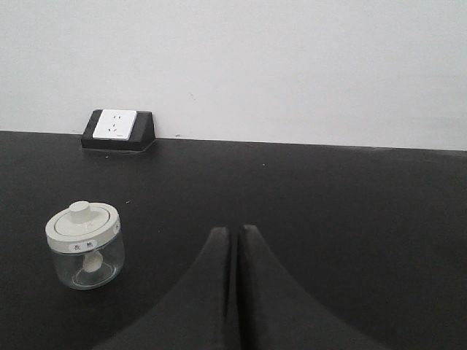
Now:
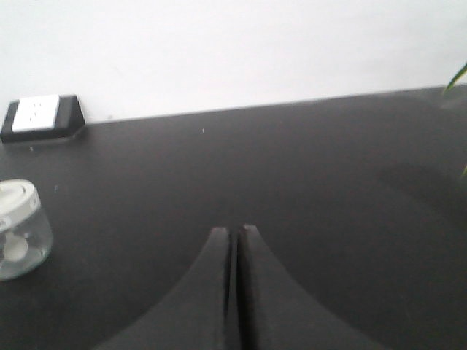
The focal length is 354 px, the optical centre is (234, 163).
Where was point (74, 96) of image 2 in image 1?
[150, 113]
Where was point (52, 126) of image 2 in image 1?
[127, 138]
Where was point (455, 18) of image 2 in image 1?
out of view
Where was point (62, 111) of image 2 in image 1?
[137, 126]
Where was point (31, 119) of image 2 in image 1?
[109, 130]
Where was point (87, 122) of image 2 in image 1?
[157, 138]
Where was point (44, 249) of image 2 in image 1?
[115, 265]
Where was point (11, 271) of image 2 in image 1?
[87, 281]
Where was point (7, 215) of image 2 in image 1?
[94, 238]
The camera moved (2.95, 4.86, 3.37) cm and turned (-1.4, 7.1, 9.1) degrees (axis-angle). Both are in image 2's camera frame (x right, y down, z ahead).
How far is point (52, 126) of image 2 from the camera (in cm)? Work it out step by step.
Match in image 1: (127, 138)
Lens distortion: small
Without the rotation = (127, 138) rotated by (1.4, -7.1, -9.1) degrees = (73, 150)
Parallax in y = 150 - 126 = 24 px
Pixels from centre = 150 - 163 = -13 px
Depth = (focal length * move down - pixels from centre * move ahead) / parallax = (354 * 4.86 - (-13) * 3.37) / 24 = (1720.44 - (-43.81)) / 24 = 1764.25 / 24 = 73.5 cm
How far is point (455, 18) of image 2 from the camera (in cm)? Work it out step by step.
Match in image 1: out of view, so can't triangulate
Estimated depth: about 78.9 cm
